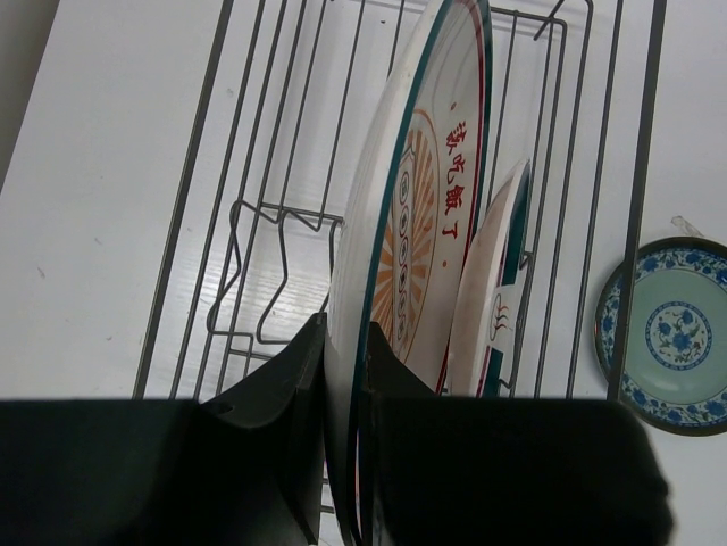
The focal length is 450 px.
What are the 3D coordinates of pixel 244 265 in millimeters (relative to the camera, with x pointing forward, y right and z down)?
(345, -92, -9)

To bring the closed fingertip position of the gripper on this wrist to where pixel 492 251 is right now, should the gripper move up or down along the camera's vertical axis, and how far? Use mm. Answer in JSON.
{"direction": "up", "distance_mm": 26}

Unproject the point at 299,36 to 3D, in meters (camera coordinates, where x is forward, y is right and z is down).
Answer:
(0.364, -0.053, -0.197)

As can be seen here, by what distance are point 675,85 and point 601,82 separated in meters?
0.064

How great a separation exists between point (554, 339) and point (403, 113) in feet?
0.987

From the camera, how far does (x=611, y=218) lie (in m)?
0.360

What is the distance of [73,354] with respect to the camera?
13.13 inches

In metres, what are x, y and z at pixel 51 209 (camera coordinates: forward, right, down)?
(0.343, -0.243, -0.052)

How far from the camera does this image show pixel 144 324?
0.338m

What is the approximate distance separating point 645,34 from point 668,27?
0.021 meters

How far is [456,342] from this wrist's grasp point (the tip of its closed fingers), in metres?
0.050

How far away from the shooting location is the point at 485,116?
216 millimetres

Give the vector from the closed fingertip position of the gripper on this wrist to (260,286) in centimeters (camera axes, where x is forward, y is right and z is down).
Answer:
(19.5, -7.3, -1.0)

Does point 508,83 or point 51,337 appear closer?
point 51,337

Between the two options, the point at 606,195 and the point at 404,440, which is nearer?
the point at 404,440

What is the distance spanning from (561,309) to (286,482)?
1.070 ft

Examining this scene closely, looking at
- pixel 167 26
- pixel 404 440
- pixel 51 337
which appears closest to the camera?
pixel 404 440

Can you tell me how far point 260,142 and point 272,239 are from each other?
78mm

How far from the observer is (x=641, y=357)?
345 mm

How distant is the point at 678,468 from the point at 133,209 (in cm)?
46.8

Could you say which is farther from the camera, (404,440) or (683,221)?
(683,221)

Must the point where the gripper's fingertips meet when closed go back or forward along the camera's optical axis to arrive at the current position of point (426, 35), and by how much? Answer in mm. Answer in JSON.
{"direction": "back", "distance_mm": 44}

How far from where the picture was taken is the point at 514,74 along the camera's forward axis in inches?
14.55

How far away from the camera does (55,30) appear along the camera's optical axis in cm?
35.7

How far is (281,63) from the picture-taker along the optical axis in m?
0.361

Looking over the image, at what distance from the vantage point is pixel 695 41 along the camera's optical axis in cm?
37.7

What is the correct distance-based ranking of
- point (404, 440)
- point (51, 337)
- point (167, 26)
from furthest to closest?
point (167, 26) → point (51, 337) → point (404, 440)
